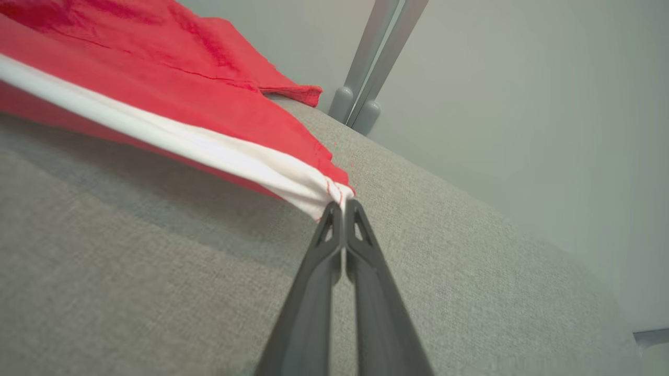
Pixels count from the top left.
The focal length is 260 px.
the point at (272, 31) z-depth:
528 mm
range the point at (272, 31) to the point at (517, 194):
646 mm
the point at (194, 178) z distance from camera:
189 mm
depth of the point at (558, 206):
563 mm
